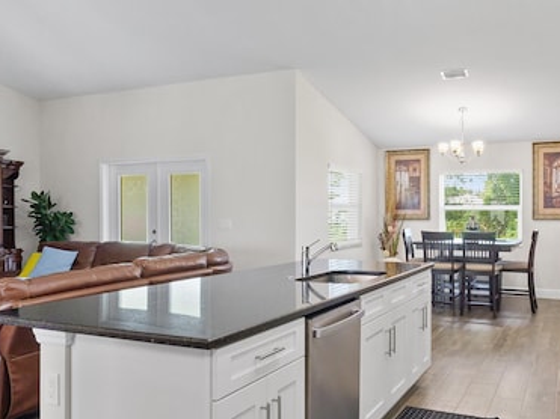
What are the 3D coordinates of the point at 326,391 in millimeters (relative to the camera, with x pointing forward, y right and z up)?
(2243, 203, -778)

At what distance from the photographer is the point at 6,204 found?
301 inches

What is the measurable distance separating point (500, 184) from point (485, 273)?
7.43 ft

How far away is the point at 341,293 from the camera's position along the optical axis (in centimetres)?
243

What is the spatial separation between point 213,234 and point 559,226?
16.7ft

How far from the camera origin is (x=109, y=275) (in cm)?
346

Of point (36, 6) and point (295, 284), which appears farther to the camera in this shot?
point (36, 6)

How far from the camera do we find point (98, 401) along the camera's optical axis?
1819 millimetres

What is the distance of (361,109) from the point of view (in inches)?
281

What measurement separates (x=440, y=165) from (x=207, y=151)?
3883mm

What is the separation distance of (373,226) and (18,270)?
16.8ft

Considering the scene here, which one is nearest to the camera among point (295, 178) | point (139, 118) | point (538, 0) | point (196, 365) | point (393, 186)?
point (196, 365)

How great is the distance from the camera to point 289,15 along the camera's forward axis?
504cm

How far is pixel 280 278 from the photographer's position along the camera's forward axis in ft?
9.84

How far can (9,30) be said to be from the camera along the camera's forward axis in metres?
6.30

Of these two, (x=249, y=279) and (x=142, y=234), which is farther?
(x=142, y=234)

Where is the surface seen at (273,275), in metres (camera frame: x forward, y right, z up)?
(3.15, -0.03, -0.39)

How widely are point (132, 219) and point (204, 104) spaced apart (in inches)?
78.4

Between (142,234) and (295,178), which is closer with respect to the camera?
(295,178)

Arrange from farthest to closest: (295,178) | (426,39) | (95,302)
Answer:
(295,178)
(426,39)
(95,302)

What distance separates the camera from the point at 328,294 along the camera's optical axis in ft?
7.86

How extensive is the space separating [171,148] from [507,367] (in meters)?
4.83

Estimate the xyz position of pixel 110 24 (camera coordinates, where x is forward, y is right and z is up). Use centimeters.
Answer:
(570, -169, 186)
